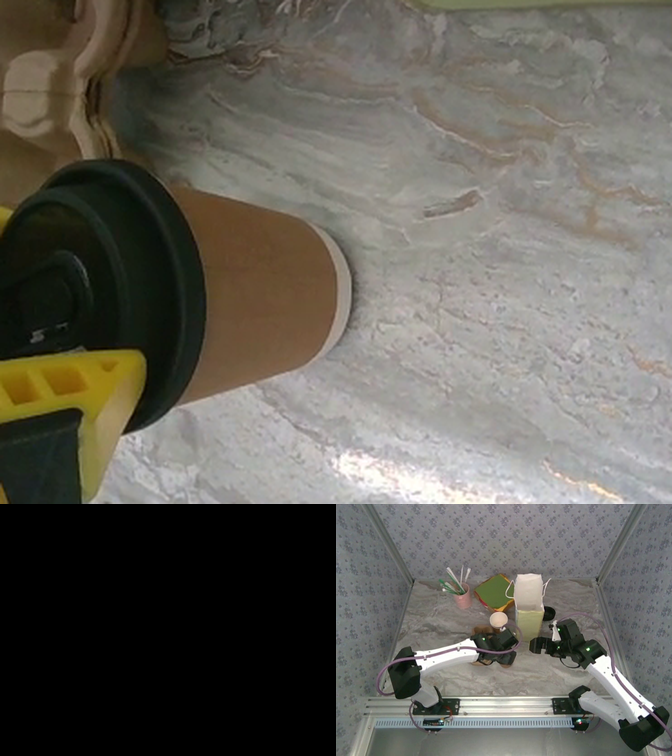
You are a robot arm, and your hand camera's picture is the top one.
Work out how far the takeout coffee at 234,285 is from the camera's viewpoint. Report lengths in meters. 0.225 m, roughly.
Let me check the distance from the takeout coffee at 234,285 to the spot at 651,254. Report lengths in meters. It's about 0.138 m.
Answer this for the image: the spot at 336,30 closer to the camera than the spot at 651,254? No
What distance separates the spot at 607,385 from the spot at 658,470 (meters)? I'd say 0.031 m.
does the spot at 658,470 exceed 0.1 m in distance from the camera Yes
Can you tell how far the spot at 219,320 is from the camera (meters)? About 0.219 m from the camera.
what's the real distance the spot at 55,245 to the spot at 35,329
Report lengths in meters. Approximately 0.028 m.
